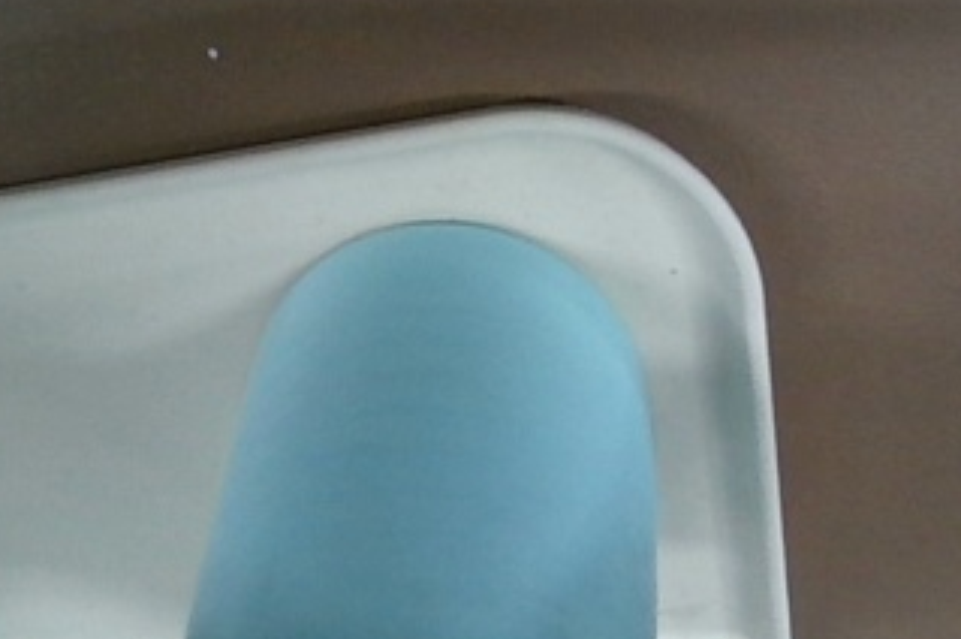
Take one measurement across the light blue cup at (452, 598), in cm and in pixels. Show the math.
Actual span ≈ 5.5 cm
Opposite edges: (197, 598), (655, 598)
Span in pixels = 655 − 197 = 458 px
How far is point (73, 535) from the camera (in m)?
0.207
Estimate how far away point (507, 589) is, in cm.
12.8
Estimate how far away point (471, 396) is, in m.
0.150
